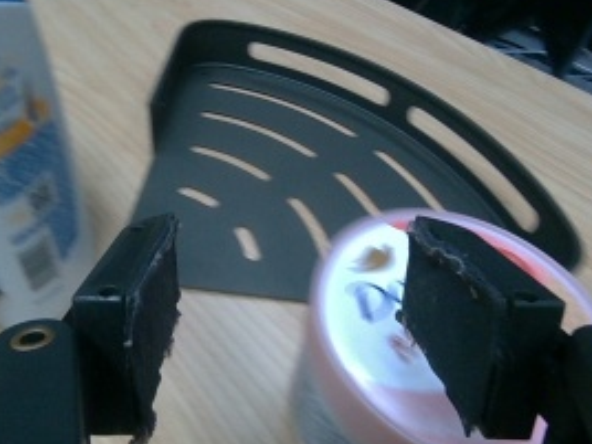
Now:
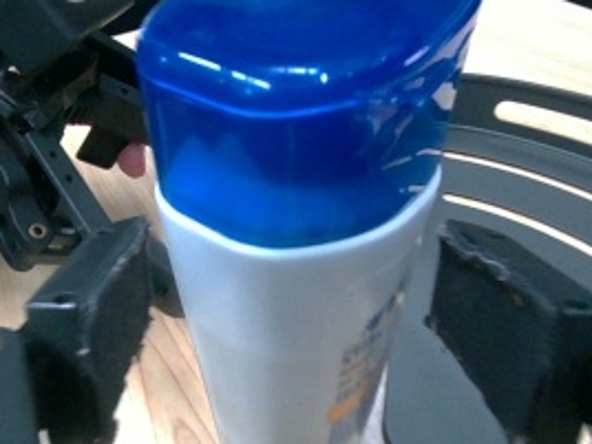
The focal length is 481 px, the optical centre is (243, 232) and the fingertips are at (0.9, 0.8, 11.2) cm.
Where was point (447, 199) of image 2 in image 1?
[206, 116]
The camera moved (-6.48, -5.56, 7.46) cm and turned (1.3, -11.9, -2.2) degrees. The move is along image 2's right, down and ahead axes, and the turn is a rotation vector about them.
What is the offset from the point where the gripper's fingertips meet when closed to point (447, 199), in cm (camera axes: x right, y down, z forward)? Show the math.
Same point in image 1: (206, 116)
Lens distortion: small
With the camera's turn undone = (206, 116) rotated by (-1.3, 11.9, 2.2) degrees = (311, 127)
Disparity in x = 311 − 447 = -136 px
Pixels from centre = 311 − 243 = 68 px
Depth = (focal length × move right − pixels from centre × move ahead) ÷ disparity = (481 × (-6.48) − 68 × 7.46) ÷ (-136) = (-3116.88 − 507.28) ÷ (-136) = -3624.16 ÷ (-136) = 26.6 cm
Right of the camera = (x − centre x) × depth ÷ focal length = (447 − 243) × 26.6 ÷ 481 = 11.3 cm
Down from the camera = (y − centre y) × depth ÷ focal length = (199 − 232) × 26.6 ÷ 481 = -1.8 cm
Offset = (right, down, depth) − fingertips = (11.3, -1.8, 26.6) − (0.9, 0.8, 11.2) = (10.4, -2.6, 15.4) cm
Between the fingers? no
